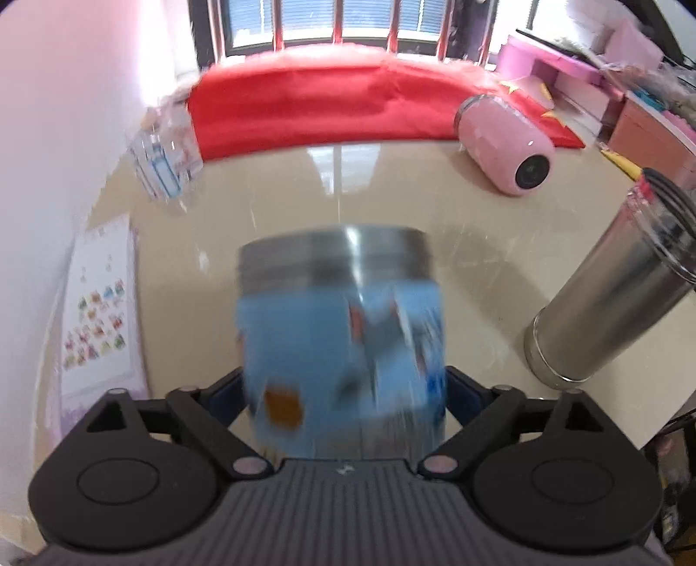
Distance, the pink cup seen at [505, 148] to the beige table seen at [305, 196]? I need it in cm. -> 20.9 cm
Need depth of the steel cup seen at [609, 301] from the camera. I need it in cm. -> 13.1 cm
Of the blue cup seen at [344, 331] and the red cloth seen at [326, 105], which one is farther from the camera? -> the red cloth
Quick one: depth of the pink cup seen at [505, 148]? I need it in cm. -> 27.9 cm
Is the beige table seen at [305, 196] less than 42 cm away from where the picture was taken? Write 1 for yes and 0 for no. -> 1
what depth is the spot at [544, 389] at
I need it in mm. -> 196 mm
